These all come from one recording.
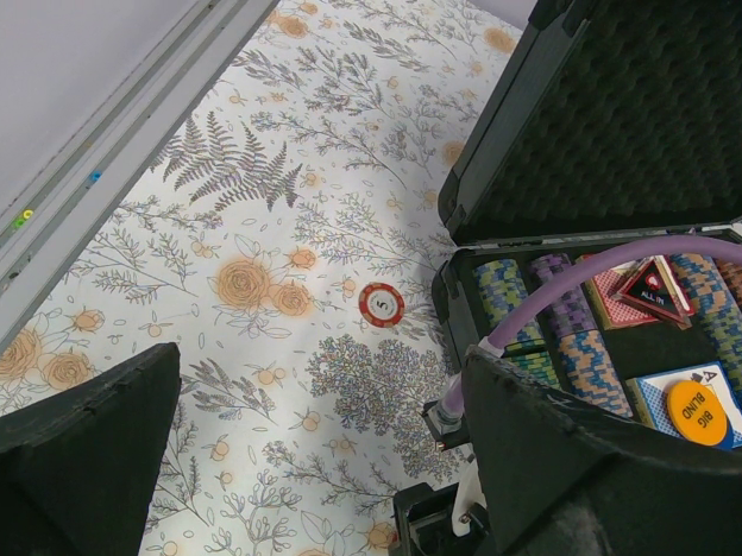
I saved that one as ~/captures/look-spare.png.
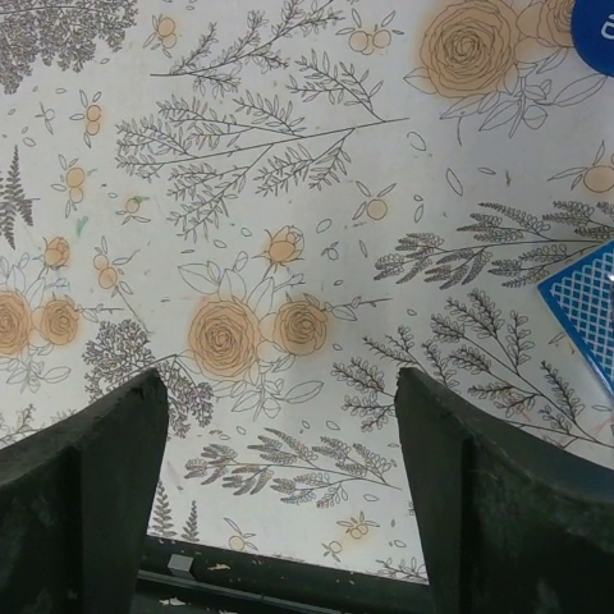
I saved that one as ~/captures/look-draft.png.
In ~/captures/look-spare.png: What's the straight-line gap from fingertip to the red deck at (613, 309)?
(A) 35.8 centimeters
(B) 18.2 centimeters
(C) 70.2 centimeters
A
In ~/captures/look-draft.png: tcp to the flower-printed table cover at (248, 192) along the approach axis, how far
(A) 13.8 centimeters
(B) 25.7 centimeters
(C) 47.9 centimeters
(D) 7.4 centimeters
A
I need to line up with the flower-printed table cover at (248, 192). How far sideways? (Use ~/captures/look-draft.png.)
Left: 1.7 centimeters.
